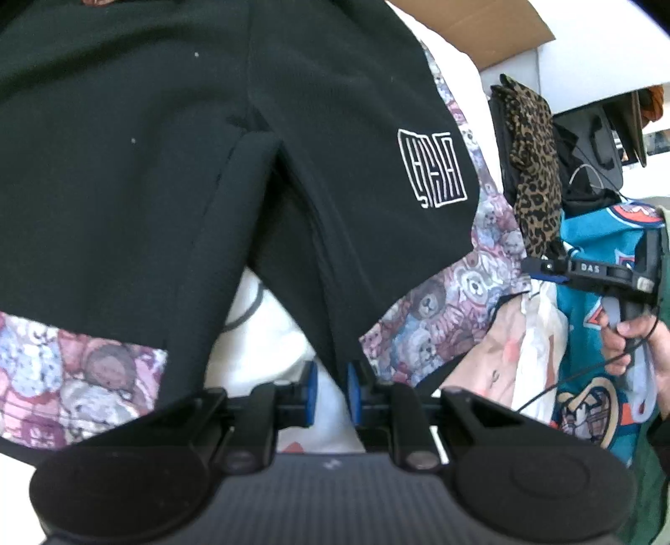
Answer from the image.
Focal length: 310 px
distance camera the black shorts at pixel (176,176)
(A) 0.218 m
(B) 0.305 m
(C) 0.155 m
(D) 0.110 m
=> C
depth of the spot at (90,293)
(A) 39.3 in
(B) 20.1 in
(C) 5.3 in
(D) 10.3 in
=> C
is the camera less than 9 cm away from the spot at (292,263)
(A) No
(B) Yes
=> A
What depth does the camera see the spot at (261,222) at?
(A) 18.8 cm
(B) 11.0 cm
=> A
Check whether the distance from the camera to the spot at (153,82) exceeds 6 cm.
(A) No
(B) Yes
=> B
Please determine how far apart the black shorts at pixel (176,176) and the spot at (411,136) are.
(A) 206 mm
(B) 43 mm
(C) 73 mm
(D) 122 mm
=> A
